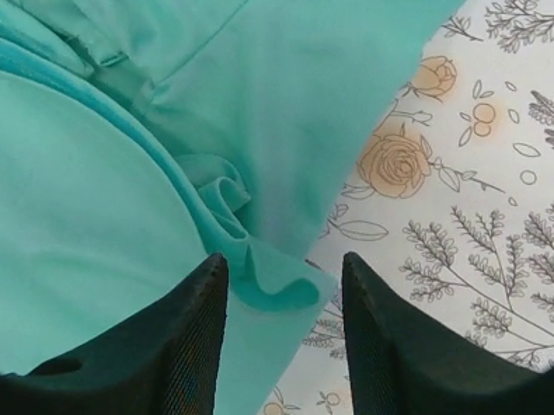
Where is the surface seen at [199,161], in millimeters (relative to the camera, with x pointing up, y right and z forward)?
(19, -32, 227)

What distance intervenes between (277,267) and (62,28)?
0.439 feet

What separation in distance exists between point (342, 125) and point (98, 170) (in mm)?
96

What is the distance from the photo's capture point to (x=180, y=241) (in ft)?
0.666

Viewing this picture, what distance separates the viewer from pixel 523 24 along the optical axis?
21.7cm

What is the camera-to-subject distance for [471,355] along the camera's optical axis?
81mm

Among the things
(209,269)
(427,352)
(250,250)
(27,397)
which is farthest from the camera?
(250,250)

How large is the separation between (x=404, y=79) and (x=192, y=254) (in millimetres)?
104

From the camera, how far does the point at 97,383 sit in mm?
65

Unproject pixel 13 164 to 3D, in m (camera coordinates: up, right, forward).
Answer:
(0.017, -0.107, 0.224)

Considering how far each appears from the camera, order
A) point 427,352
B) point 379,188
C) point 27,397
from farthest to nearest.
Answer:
point 379,188 > point 427,352 > point 27,397

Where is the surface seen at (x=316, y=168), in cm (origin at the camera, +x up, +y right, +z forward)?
(1.6, 1.6, 22.4)

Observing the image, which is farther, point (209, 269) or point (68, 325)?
point (68, 325)

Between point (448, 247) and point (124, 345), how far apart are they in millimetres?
176

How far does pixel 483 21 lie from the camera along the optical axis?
0.219 metres

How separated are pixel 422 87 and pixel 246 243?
0.100 meters

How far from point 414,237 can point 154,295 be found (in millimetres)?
109

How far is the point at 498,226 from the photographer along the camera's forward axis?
0.752 feet

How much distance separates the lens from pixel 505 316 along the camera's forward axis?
234 millimetres

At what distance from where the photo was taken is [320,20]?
0.220 m

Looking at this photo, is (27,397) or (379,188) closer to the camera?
(27,397)

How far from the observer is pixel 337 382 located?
0.807 ft

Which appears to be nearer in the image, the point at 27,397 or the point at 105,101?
the point at 27,397
